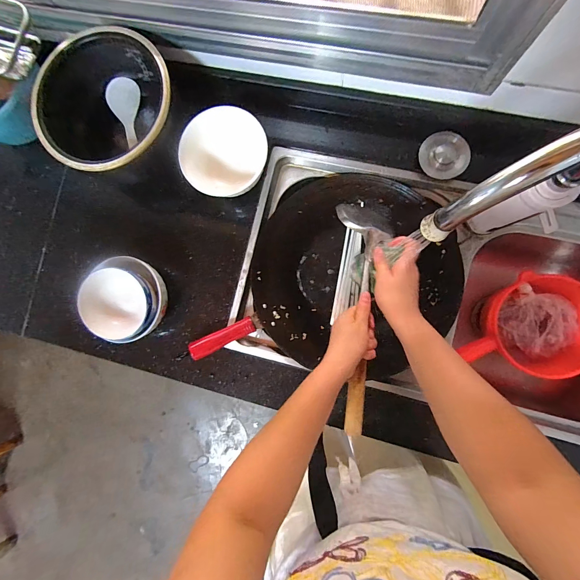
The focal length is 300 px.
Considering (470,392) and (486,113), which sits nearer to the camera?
(470,392)

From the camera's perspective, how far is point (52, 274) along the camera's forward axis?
2.021ft

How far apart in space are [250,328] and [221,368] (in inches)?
3.82

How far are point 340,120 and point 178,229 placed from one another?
372mm

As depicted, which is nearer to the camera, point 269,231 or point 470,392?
point 470,392

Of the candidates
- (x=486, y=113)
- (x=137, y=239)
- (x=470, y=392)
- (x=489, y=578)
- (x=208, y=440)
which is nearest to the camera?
(x=489, y=578)

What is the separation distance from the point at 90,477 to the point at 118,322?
143.8 centimetres

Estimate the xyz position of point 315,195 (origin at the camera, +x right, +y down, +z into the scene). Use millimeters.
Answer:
(51, -189, 600)

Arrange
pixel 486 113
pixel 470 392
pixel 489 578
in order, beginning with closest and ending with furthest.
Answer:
pixel 489 578 → pixel 470 392 → pixel 486 113

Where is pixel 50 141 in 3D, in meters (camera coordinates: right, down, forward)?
(-0.395, -0.245, 0.494)

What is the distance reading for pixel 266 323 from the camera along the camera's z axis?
1.836 feet

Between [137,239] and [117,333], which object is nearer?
[117,333]

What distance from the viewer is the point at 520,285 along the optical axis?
0.59 meters

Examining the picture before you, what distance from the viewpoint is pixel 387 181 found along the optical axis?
0.56 metres

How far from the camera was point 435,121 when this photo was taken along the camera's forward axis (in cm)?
51.1

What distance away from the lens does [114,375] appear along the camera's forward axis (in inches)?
57.80

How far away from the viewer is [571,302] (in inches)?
23.22

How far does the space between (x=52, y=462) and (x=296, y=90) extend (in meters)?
1.87

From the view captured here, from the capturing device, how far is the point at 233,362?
564 millimetres

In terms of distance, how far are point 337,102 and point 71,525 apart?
6.854 feet

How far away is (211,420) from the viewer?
137.0 centimetres

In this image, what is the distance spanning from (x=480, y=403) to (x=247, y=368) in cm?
37.0

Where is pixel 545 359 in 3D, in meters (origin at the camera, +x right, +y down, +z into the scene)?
(0.518, 0.141, 0.608)
